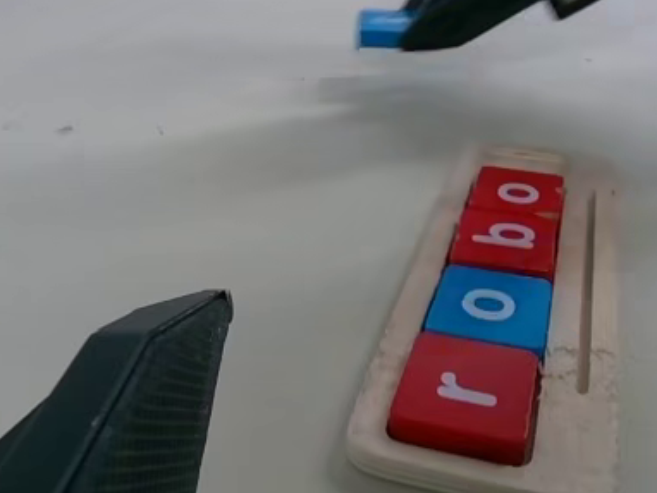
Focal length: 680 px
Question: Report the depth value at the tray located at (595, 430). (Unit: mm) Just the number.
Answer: 153

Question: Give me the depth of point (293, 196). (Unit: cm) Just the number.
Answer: 26.2

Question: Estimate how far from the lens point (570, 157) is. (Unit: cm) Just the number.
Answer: 27.6

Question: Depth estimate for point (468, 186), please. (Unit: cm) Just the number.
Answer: 25.7

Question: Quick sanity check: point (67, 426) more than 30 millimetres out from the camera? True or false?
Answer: true

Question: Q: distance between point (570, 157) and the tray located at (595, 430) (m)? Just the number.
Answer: 0.152

